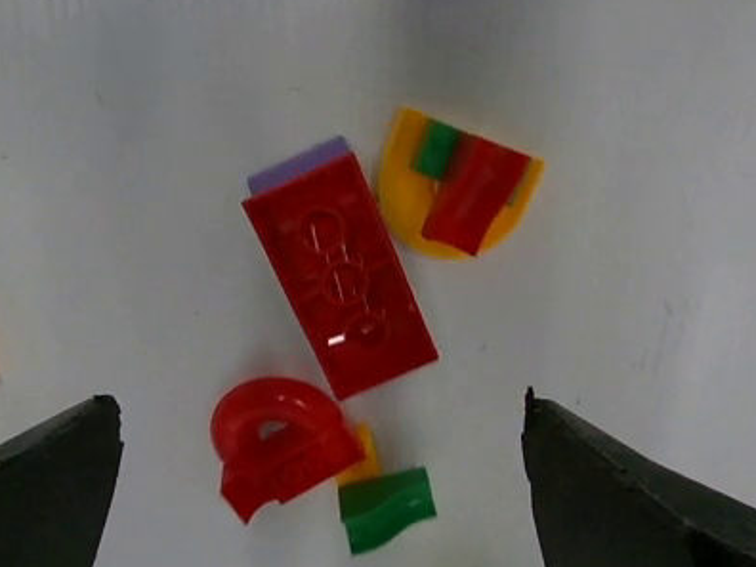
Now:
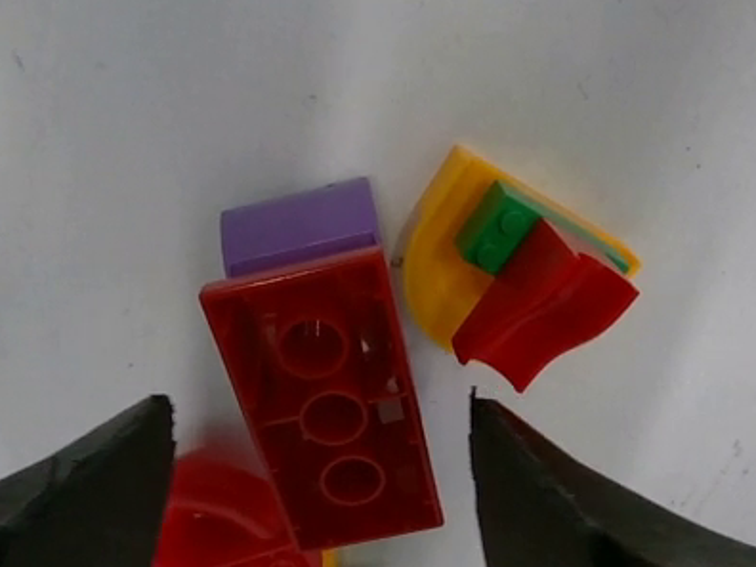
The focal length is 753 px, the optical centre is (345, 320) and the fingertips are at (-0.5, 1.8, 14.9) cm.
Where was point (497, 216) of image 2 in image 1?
[431, 136]
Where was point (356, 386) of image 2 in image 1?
[356, 258]
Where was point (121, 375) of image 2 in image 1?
[190, 322]
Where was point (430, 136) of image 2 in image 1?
[380, 104]
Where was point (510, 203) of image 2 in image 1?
[438, 128]
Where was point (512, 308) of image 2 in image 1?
[453, 192]
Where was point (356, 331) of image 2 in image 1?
[348, 216]
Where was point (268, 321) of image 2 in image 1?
[289, 215]
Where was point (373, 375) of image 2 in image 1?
[366, 248]
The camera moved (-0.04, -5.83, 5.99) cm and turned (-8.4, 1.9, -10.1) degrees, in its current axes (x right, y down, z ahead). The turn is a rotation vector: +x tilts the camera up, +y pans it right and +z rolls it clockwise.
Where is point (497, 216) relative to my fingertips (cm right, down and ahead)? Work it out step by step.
In image 1: (431, 136)
Lens distortion: small
With the camera's turn undone = (431, 136) rotated by (8.4, -1.9, 10.1) degrees = (451, 32)
Disparity in y = 32 − 216 = -184 px
Pixels from centre = 32 − 320 = -288 px
Depth = (focal length × move down − pixels from centre × move ahead) / disparity = (753 × (-5.83) − (-288) × 5.99) / (-184) = (-4389.99 − (-1725.12)) / (-184) = -2664.87 / (-184) = 14.5 cm
Right of the camera = (x − centre x) × depth / focal length = (497 − 345) × 14.5 / 753 = 2.9 cm
Down from the camera = (y − centre y) × depth / focal length = (216 − 320) × 14.5 / 753 = -2.0 cm
Offset = (right, down, depth) − fingertips = (2.9, -2.0, 14.5) − (-0.5, 1.8, 14.9) = (3.4, -3.8, -0.4) cm
Between the fingers? no
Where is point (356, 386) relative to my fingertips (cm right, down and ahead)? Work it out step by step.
In image 1: (356, 258)
Lens distortion: small
With the camera's turn undone = (356, 258) rotated by (8.4, -1.9, 10.1) degrees = (352, 146)
Disparity in y = 146 − 386 = -240 px
Pixels from centre = 146 − 320 = -174 px
Depth = (focal length × move down − pixels from centre × move ahead) / disparity = (753 × (-5.83) − (-174) × 5.99) / (-240) = (-4389.99 − (-1042.26)) / (-240) = -3347.73 / (-240) = 13.9 cm
Right of the camera = (x − centre x) × depth / focal length = (356 − 345) × 13.9 / 753 = 0.2 cm
Down from the camera = (y − centre y) × depth / focal length = (386 − 320) × 13.9 / 753 = 1.2 cm
Offset = (right, down, depth) − fingertips = (0.2, 1.2, 13.9) − (-0.5, 1.8, 14.9) = (0.7, -0.6, -1.0) cm
Between the fingers? maybe
